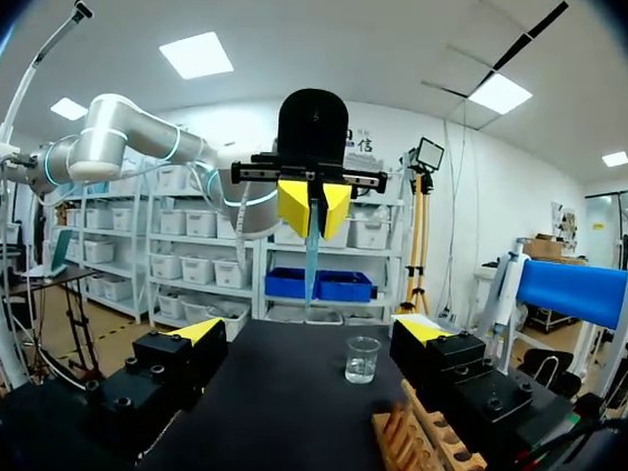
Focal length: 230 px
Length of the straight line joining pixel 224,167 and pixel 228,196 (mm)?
About 53 millimetres, straight-line.

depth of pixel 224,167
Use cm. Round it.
35 centimetres, roughly.

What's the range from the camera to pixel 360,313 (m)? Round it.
It's roughly 2.28 metres from the lens.

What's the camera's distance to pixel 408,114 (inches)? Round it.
About 94 inches from the camera.

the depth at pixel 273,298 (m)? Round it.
It's about 1.82 metres away.

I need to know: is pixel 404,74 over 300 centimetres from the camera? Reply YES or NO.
NO

